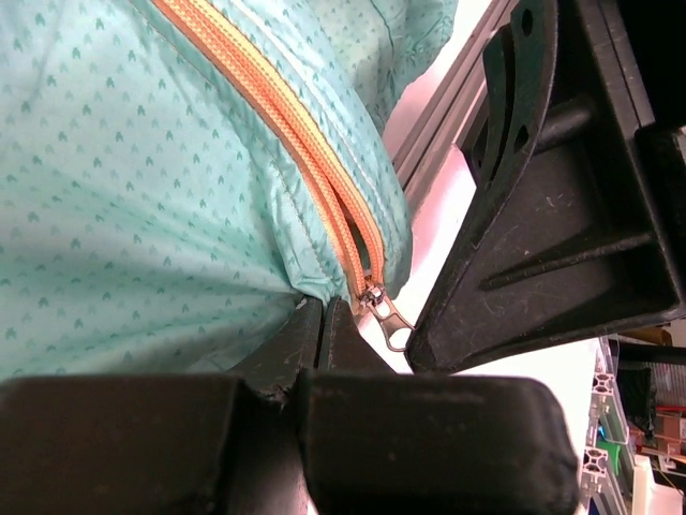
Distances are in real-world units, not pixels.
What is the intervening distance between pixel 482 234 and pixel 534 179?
0.023 metres

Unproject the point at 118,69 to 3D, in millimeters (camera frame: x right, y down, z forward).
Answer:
(-62, -53, 115)

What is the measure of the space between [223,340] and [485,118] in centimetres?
28.7

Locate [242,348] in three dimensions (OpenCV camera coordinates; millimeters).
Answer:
(-33, 29, 140)

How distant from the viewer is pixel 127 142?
118mm

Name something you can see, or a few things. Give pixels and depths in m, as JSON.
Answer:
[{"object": "zipper", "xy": [289, 129], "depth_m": 0.136}]

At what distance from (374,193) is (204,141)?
6.0 centimetres

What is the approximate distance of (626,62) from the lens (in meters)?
0.111

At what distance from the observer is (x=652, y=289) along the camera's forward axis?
120 mm

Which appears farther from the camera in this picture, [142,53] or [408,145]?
[408,145]

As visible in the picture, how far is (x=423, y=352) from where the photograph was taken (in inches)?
5.40

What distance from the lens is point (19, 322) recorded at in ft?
0.324

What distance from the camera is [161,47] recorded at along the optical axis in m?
0.121

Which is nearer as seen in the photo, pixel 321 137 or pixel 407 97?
pixel 321 137

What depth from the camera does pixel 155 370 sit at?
11.7 centimetres

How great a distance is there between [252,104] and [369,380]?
0.118 meters

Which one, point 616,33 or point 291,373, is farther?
point 616,33

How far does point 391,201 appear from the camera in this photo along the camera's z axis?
16.1 cm
